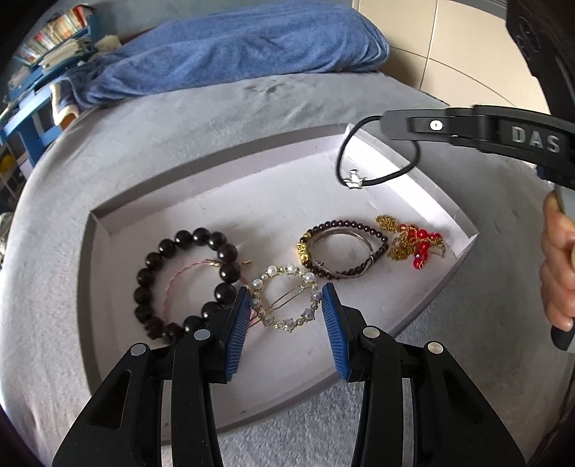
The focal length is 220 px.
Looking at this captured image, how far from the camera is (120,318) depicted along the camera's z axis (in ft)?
0.396

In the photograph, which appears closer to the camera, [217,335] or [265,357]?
[217,335]

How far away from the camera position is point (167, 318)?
127 millimetres

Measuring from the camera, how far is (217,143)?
272 millimetres

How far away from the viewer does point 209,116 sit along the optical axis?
1.095 feet

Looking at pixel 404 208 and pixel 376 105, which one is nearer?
pixel 404 208

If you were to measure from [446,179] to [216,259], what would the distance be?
301mm

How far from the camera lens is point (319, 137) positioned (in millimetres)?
226

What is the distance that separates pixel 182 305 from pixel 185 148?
0.739 ft

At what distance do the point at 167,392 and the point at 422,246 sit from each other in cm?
20.1

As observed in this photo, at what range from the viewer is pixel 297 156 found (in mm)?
229

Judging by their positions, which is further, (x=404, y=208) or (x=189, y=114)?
(x=189, y=114)

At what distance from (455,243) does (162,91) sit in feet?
2.823

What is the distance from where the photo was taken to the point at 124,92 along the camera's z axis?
0.477 m

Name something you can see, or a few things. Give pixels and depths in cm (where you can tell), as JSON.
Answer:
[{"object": "pearl ring clip", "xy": [288, 298]}, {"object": "silver bangle", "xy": [341, 252]}, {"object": "silver charm", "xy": [359, 180]}, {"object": "white tray", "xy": [273, 172], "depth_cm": 21.8}, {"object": "black bead bracelet", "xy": [187, 284]}, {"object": "wardrobe", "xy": [449, 54]}]

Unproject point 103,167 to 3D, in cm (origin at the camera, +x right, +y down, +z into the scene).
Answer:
(-29.6, -11.3, 25.0)

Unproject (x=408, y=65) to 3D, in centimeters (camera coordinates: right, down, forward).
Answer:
(81.9, -117.5, 99.2)

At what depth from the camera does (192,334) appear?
74 millimetres
